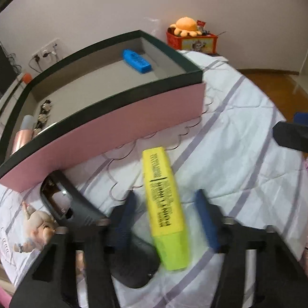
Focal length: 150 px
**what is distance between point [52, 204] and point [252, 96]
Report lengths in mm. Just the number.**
282

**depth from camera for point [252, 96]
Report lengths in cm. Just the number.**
16.2

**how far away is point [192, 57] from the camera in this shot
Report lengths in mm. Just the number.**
228

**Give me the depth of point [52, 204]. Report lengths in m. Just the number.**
0.116

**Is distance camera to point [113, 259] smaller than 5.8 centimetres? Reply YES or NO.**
NO

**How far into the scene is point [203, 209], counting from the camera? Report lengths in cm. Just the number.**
9.0

